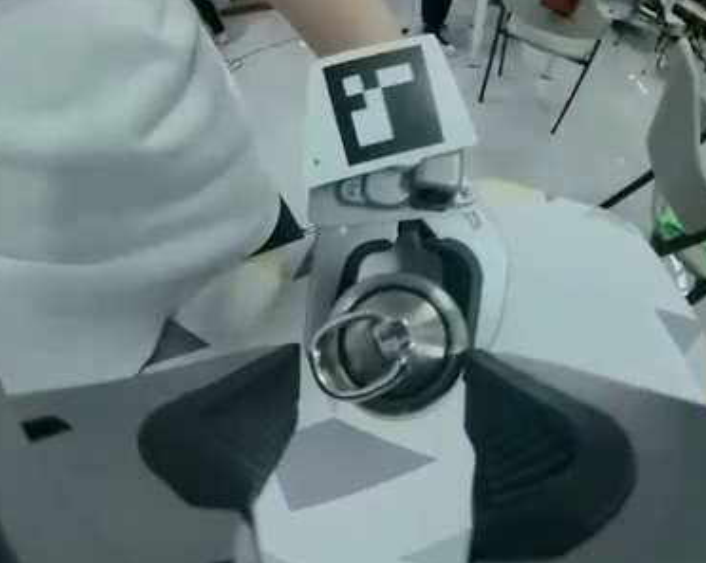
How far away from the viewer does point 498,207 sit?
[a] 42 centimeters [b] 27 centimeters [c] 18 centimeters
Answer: [b]
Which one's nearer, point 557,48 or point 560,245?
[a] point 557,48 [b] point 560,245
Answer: [b]
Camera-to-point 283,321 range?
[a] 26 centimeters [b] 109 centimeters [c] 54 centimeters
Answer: [a]
